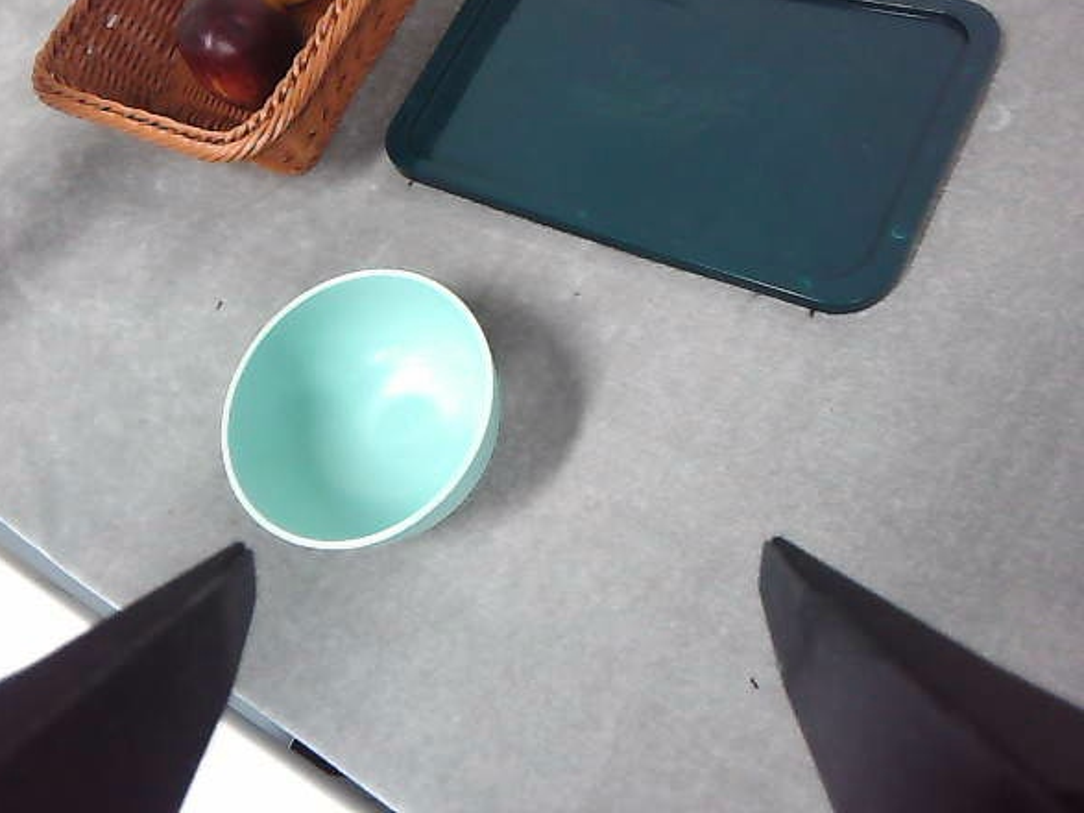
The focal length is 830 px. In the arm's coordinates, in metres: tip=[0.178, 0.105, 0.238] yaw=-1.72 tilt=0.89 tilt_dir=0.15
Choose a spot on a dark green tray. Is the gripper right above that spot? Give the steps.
Dark green tray: at (748, 128)
Spot straight below the gripper: (706, 703)
Gap right in the picture ≈ 0.046 m
Gap up in the picture ≈ 0.247 m
Picture right, in the arm's axes = (cos(yaw), sin(yaw)) = (cos(-1.72), sin(-1.72)) = (-0.149, -0.989)
Picture up, in the arm's axes = (-sin(yaw), cos(yaw)) = (0.989, -0.149)
Move = gap right × picture right + gap up × picture up = 0.046 × (-0.149, -0.989) + 0.247 × (0.989, -0.149) = (0.237, -0.082) m
New position = tip + move = (0.178, 0.105) + (0.237, -0.082) = (0.415, 0.023) m
Length of the move = √(0.237² + (-0.082)²) = 0.251 m
Lined up (within 0.02 m)? 0.251 ≥ 0.02, so no
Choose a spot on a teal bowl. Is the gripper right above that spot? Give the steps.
Teal bowl: at (359, 414)
Spot straight below the gripper: (706, 703)
Gap right in the picture ≈ -0.143 m
Gap up in the picture ≈ 0.124 m
Picture right, in the arm's axes = (cos(yaw), sin(yaw)) = (cos(-1.72), sin(-1.72)) = (-0.149, -0.989)
Picture up, in the arm's axes = (-sin(yaw), cos(yaw)) = (0.989, -0.149)
Move = gap right × picture right + gap up × picture up = -0.143 × (-0.149, -0.989) + 0.124 × (0.989, -0.149) = (0.144, 0.123) m
New position = tip + move = (0.178, 0.105) + (0.144, 0.123) = (0.322, 0.228) m
Length of the move = √(0.144² + 0.123²) = 0.189 m
Lined up (within 0.02 m)? 0.189 ≥ 0.02, so no
